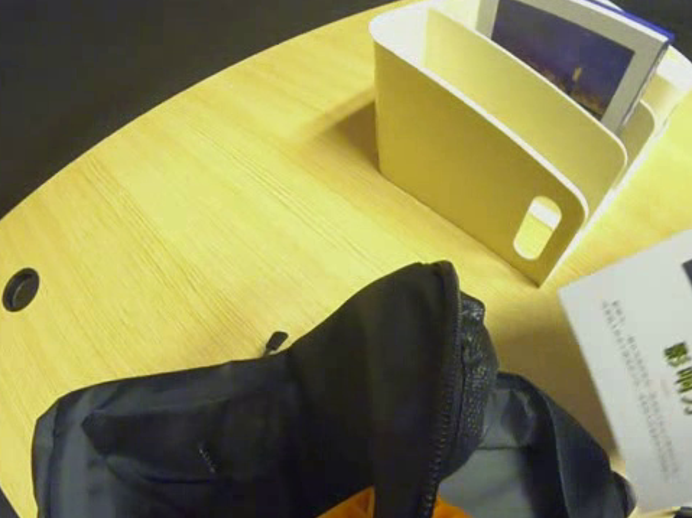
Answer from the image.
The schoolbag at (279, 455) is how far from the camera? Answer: 0.275 metres.
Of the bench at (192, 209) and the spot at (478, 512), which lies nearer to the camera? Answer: The spot at (478, 512).
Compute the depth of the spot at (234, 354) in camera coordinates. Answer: 0.381 metres.
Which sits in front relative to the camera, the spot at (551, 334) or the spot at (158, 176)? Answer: The spot at (551, 334).
